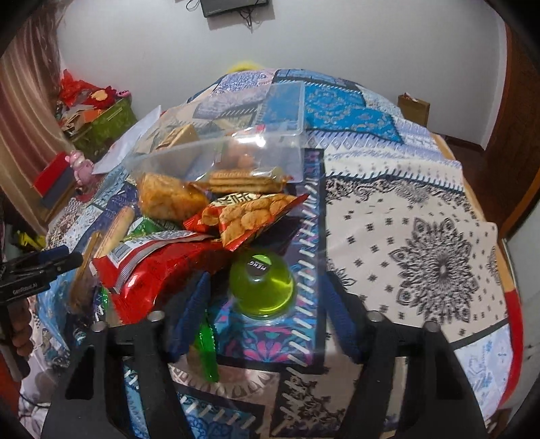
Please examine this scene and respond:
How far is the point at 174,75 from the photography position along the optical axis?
112.0 cm

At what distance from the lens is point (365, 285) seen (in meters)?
0.139

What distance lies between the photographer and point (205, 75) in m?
1.133

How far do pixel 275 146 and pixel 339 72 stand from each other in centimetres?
130.0

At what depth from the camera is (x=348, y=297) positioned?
0.278 feet

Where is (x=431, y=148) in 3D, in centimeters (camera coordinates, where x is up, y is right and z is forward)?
(13.2, 29.0, 25.8)

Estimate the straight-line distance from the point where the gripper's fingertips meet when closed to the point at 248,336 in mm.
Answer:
43

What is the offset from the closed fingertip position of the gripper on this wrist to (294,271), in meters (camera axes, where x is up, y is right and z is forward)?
(-0.001, 0.023, 0.034)

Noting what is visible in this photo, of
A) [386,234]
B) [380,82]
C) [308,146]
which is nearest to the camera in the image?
[386,234]

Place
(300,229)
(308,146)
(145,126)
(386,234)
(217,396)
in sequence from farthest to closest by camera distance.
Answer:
(145,126) > (308,146) > (300,229) > (386,234) > (217,396)

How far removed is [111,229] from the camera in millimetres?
200

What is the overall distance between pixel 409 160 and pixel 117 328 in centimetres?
31.5

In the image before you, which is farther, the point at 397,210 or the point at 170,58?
the point at 170,58

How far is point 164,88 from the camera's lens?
3.932ft

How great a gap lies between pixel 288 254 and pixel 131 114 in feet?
6.078

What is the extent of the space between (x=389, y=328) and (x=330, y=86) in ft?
1.771

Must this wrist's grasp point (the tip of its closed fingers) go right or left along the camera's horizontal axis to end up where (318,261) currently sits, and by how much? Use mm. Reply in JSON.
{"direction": "right", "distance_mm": 43}

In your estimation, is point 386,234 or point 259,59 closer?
point 386,234

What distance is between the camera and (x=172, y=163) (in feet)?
0.776

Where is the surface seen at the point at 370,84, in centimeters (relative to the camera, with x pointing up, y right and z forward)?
(92.8, 71.0, 102.5)

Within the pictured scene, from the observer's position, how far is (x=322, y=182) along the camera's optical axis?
0.755ft

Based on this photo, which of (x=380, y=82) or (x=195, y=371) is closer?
(x=195, y=371)

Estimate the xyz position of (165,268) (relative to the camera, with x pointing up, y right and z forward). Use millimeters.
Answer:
(-26, -56, 108)

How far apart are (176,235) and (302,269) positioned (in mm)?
104

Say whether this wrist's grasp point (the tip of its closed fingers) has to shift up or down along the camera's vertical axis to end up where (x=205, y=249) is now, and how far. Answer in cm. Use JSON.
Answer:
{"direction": "up", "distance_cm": 2.0}

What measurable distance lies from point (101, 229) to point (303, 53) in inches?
53.70

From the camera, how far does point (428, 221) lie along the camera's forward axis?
147 mm
